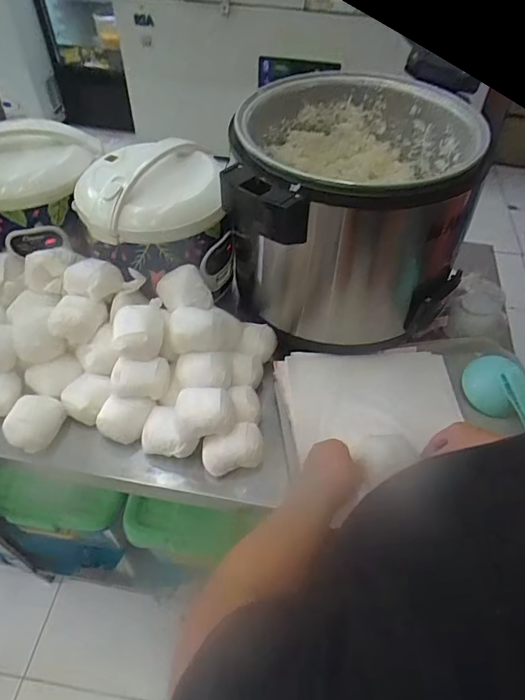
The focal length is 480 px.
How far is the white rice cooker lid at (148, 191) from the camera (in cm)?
74.0
